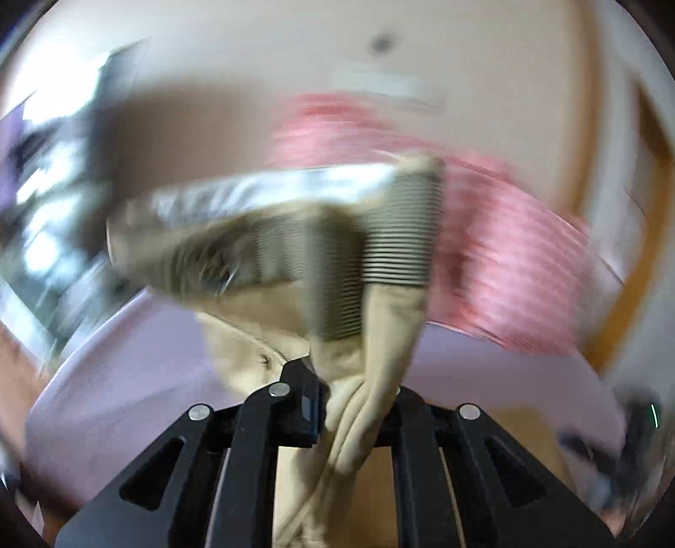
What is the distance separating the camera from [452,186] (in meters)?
0.500

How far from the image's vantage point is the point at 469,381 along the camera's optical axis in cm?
36.7

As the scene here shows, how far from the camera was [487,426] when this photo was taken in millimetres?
57

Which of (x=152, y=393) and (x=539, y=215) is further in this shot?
(x=539, y=215)

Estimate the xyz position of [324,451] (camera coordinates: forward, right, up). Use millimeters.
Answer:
(70, -4, -57)

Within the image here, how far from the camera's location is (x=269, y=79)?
48.1 centimetres

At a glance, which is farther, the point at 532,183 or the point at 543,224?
the point at 532,183

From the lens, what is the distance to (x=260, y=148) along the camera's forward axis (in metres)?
0.555

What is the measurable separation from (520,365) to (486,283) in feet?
0.692

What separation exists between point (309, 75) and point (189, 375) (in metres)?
0.633

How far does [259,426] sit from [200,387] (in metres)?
0.235

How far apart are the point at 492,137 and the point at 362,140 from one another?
353mm

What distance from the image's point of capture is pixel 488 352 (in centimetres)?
46.2

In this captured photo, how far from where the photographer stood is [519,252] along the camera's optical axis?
19.54 inches

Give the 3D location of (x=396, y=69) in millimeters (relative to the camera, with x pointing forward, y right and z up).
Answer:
(465, 141, 482)

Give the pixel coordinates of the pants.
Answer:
[362, 380]

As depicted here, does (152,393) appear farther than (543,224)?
No

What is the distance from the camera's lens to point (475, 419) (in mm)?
61
